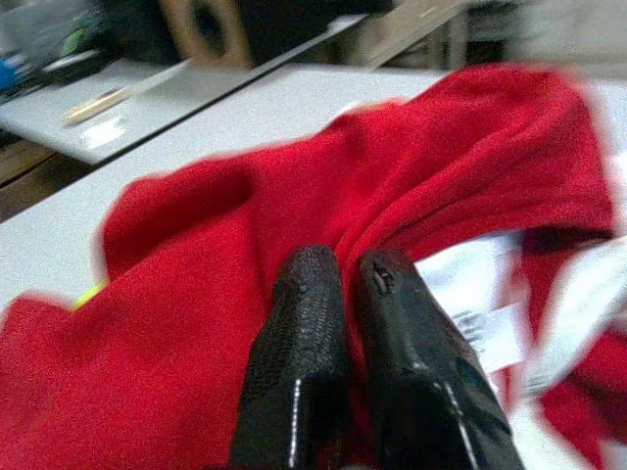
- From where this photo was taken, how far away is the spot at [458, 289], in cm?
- 11.1 centimetres
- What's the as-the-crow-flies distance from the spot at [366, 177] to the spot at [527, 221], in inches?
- 1.9 inches
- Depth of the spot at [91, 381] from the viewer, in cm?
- 9.9 centimetres
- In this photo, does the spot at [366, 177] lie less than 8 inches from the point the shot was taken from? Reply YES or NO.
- YES
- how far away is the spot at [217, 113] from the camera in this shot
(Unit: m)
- 0.638 metres
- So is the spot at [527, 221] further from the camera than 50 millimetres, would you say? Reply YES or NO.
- YES
